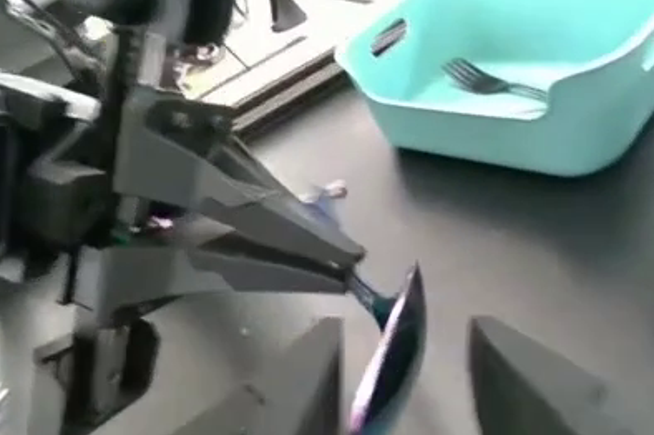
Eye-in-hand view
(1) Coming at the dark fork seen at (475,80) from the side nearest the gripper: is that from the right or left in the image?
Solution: left
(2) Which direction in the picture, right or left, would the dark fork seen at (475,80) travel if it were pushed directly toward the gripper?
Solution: left
